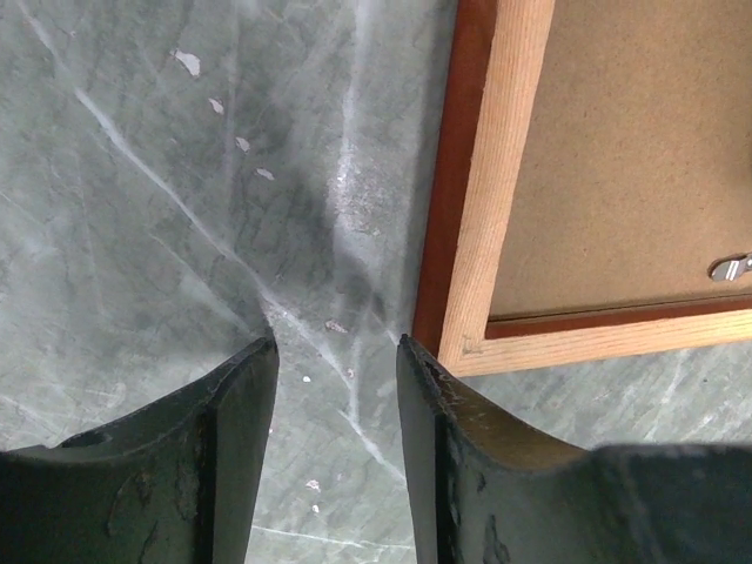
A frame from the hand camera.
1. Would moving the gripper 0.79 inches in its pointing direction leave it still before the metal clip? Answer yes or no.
yes
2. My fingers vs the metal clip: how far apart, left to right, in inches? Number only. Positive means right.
+5
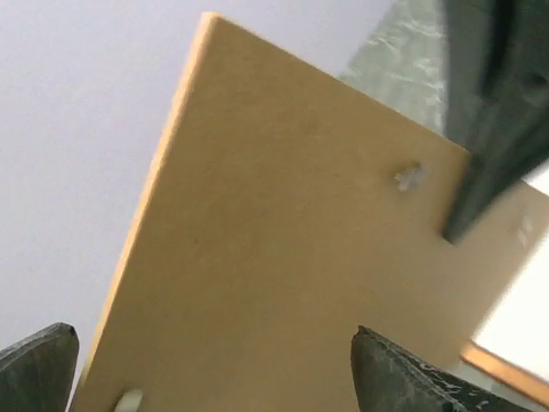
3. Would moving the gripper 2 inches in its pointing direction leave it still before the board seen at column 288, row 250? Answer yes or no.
no
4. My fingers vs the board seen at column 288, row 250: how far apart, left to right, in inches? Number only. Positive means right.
+1
